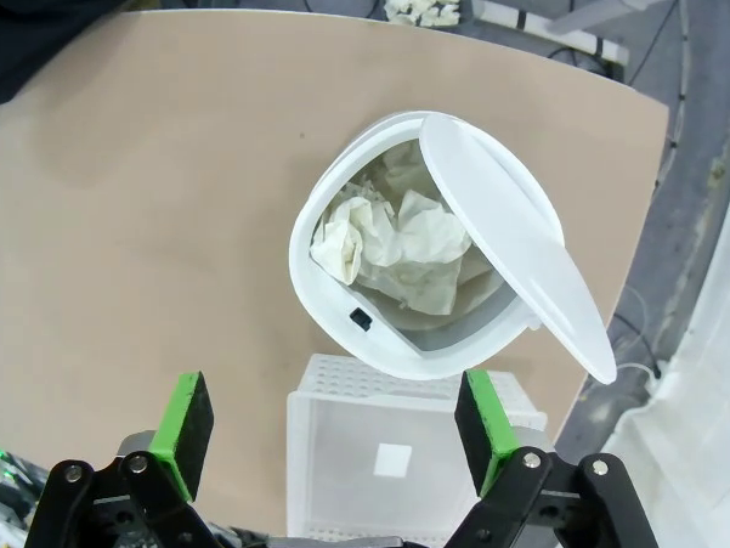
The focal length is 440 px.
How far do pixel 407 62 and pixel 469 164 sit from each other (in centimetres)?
19.6

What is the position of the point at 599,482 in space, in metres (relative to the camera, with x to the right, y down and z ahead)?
(0.052, 0.046, 0.081)

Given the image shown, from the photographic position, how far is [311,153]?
328 millimetres

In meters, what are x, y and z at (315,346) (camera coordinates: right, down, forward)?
(-0.045, 0.066, 0.395)

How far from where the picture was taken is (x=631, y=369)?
1.404m

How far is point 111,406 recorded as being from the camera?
44.0 cm

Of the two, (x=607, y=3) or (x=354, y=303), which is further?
(x=607, y=3)

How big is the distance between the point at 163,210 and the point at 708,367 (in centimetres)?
153.9

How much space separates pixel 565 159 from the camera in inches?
12.69

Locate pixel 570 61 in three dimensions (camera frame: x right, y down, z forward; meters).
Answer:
(0.573, -0.600, 1.049)

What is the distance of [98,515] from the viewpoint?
0.259ft

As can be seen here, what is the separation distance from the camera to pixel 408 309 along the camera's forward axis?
27.5 cm

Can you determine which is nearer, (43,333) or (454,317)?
(454,317)

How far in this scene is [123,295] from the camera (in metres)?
0.382

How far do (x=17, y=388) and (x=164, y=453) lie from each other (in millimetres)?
553

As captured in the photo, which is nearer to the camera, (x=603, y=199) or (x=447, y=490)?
(x=603, y=199)

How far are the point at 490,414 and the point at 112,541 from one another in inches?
4.14

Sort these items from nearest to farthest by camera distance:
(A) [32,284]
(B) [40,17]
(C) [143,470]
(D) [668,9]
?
(C) [143,470] < (B) [40,17] < (A) [32,284] < (D) [668,9]

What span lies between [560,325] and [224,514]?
1.810 feet

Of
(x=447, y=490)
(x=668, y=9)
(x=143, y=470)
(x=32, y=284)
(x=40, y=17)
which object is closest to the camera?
(x=143, y=470)

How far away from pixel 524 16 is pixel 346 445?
3.745 ft

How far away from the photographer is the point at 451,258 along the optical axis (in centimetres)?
25.3

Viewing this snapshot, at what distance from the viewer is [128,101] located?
0.312 m
